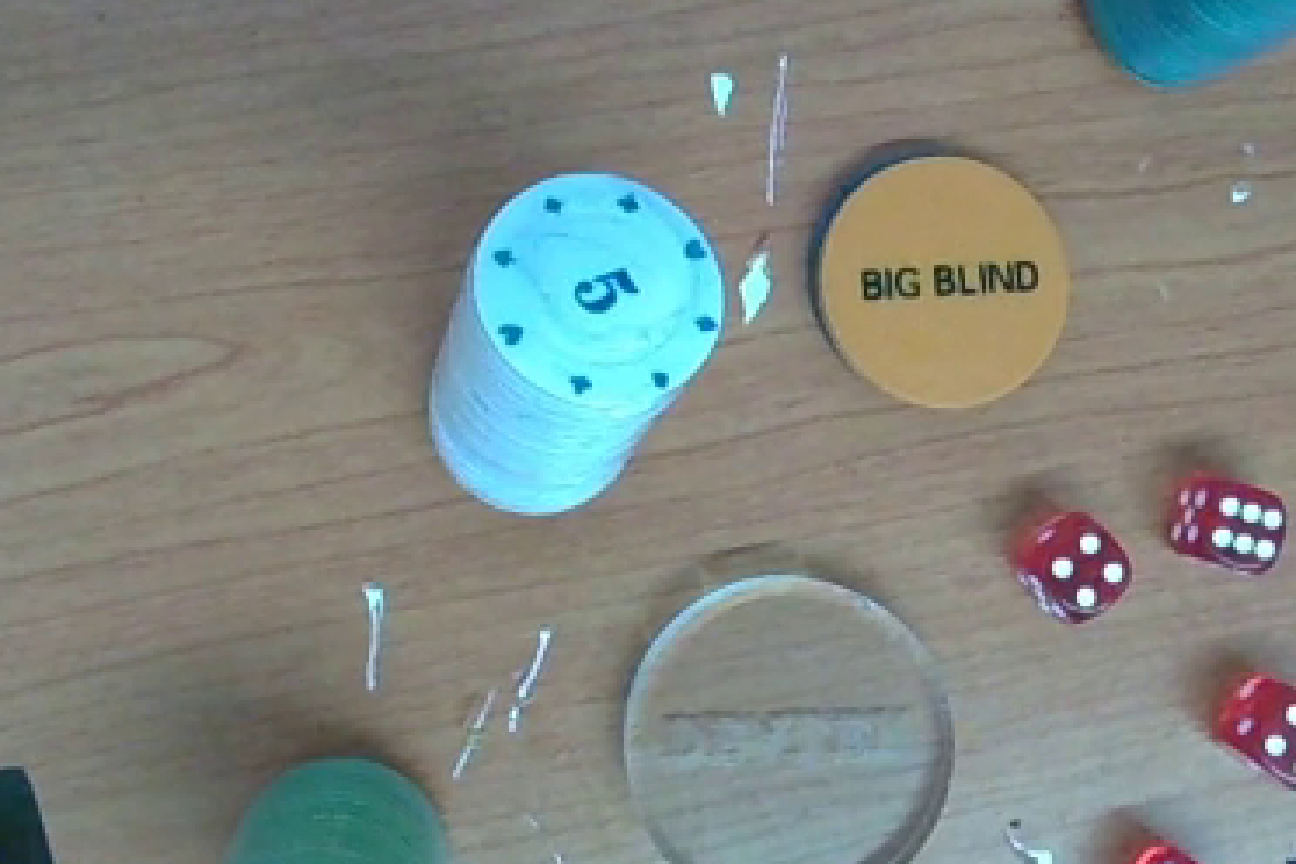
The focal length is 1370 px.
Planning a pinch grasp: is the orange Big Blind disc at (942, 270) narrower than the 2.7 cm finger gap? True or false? False.
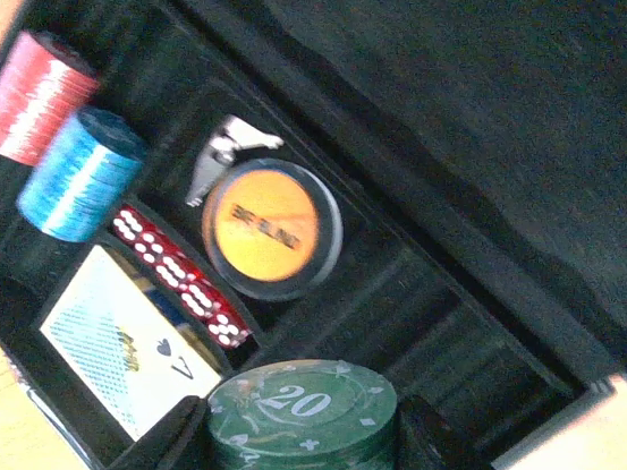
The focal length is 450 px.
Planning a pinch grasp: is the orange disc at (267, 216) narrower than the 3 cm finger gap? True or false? False.
